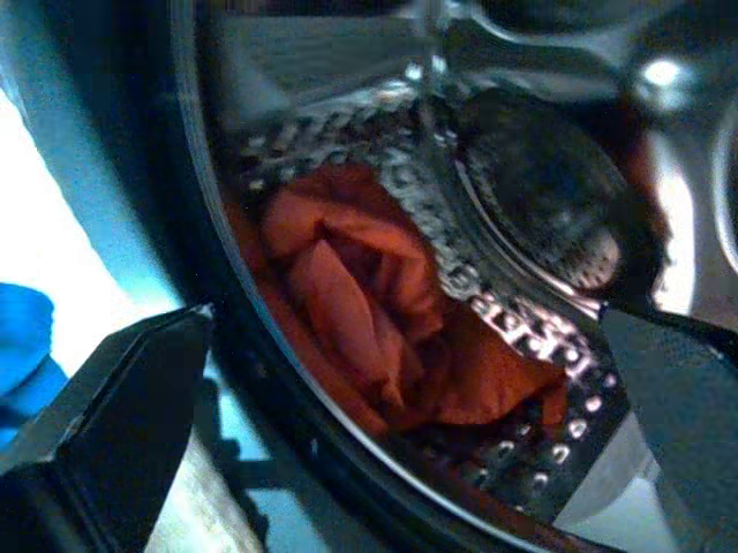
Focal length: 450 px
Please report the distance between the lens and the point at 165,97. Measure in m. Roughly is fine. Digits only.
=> 0.21
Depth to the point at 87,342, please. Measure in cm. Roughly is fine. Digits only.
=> 20
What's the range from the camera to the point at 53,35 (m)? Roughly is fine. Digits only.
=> 0.18
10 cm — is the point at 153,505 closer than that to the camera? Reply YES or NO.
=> YES
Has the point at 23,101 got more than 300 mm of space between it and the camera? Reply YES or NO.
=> NO
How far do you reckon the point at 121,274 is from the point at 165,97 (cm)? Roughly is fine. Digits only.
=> 9
